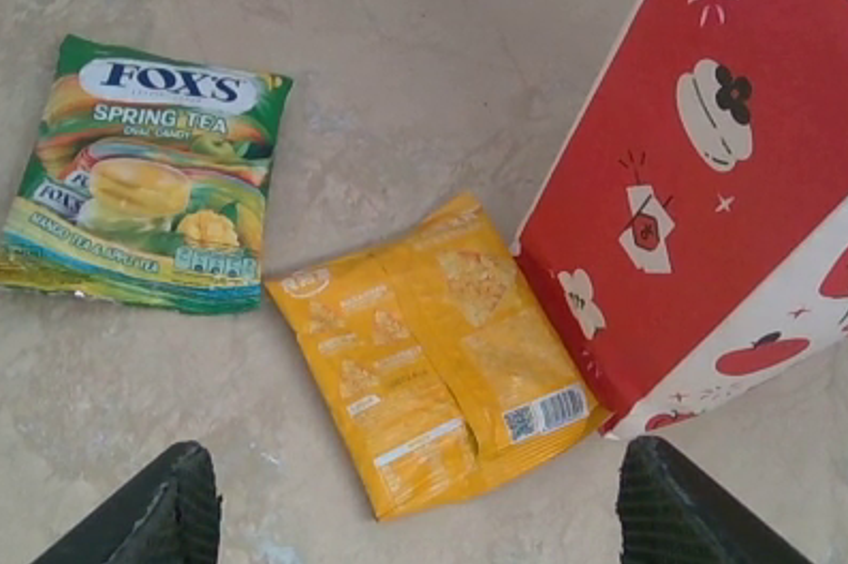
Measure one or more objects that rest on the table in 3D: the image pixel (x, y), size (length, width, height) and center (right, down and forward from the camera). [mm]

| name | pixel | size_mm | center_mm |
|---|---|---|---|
| yellow snack packet | [438, 368] | [141, 125, 23] | [5, 36, 433] |

